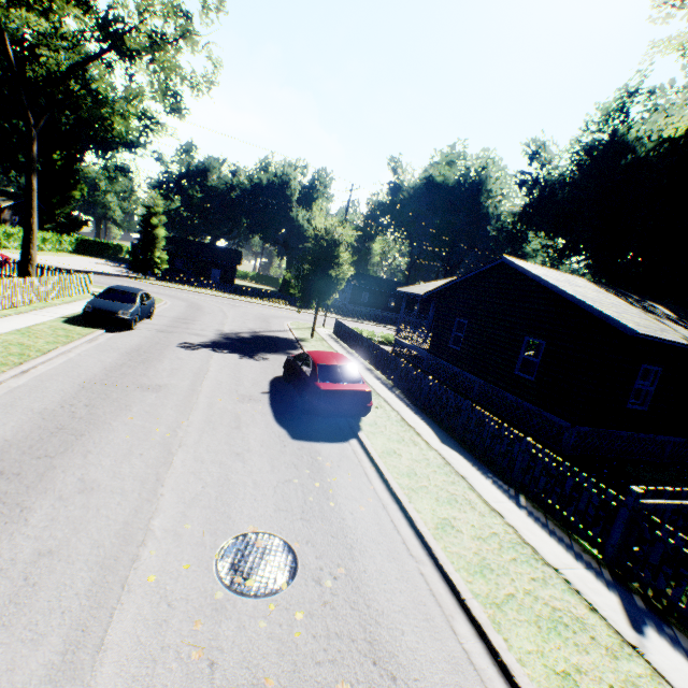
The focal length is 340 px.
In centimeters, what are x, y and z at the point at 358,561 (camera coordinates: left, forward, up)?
(-22, 525, -332)

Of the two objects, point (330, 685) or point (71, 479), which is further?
point (71, 479)

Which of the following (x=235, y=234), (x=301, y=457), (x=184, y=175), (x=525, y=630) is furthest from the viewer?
(x=235, y=234)

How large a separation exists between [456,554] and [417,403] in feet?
26.5

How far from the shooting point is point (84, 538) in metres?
4.62

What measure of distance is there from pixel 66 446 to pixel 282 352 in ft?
38.0

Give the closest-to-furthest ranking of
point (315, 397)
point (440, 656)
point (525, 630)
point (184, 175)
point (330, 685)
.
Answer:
1. point (330, 685)
2. point (440, 656)
3. point (525, 630)
4. point (315, 397)
5. point (184, 175)

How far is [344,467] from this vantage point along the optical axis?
25.9 ft

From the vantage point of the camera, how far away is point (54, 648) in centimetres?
335

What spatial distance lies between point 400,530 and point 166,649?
3.87 m

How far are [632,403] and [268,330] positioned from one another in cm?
2205

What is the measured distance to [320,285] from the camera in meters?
21.4

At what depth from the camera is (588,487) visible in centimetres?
695

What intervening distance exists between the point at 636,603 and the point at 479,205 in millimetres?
72767

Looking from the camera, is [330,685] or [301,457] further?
[301,457]

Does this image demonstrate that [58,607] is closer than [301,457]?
Yes

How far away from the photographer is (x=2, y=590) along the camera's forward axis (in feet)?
12.3

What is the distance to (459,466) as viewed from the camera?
29.4 feet

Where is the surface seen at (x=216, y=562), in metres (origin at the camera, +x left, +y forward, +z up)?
(1.73, 4.68, -2.98)

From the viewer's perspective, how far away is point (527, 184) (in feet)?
115

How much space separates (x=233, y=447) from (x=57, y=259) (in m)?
43.6

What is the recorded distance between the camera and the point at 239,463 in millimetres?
7082

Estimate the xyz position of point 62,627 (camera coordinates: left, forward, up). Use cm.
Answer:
(290, 354, -292)
